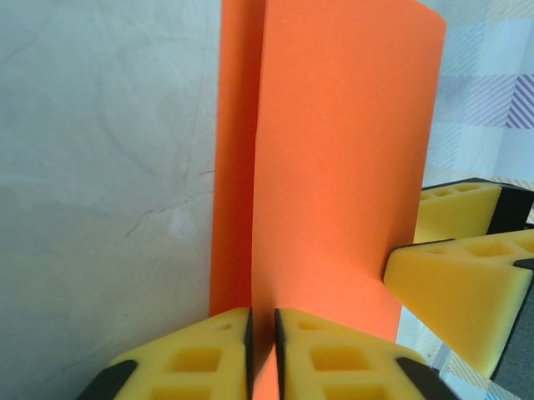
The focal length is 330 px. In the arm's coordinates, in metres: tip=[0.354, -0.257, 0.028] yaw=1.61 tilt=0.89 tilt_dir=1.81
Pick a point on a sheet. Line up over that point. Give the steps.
Sheet: pixel (334, 167)
Spot straight below the gripper: (265, 324)
Error right in the picture ≈ 0.028 m
Error up in the picture ≈ 0.041 m
Picture right, in the arm's axes = (cos(yaw), sin(yaw)) = (cos(1.61), sin(1.61)) = (-0.039, 0.999)
Picture up, in the arm's axes = (-sin(yaw), cos(yaw)) = (-0.999, -0.039)
Move = error right * picture right + error up * picture up = 0.028 * (-0.039, 0.999) + 0.041 * (-0.999, -0.039) = (-0.042, 0.026) m
Target = tip + move = (0.354, -0.257) + (-0.042, 0.026) = (0.312, -0.231) m
Length of the move = sqrt((-0.042)^2 + 0.026^2) = 0.049 m
Lined up already (within 0.02 m)? 0.049 >= 0.02, so no
